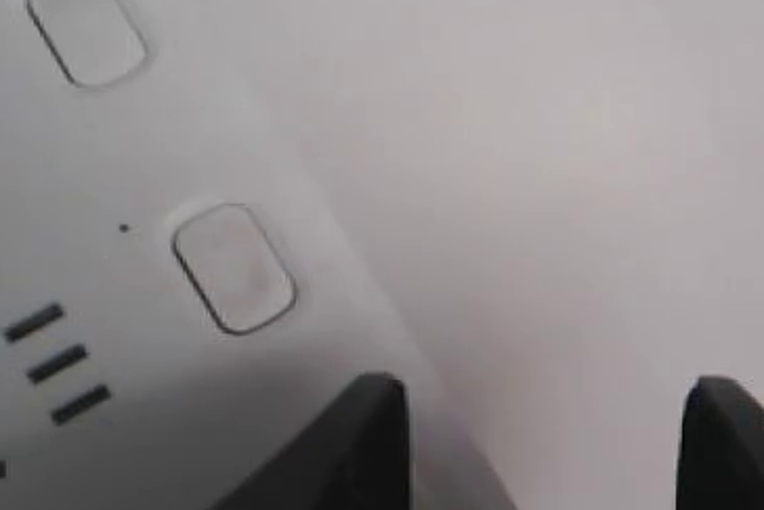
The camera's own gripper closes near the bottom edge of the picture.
the switch near (229, 259) vertical offset from gripper line, end-effector frame - 17 mm up
the switch near (229, 259) depth - 144 mm
the switch near (229, 259) L/R of the fingertips - Left
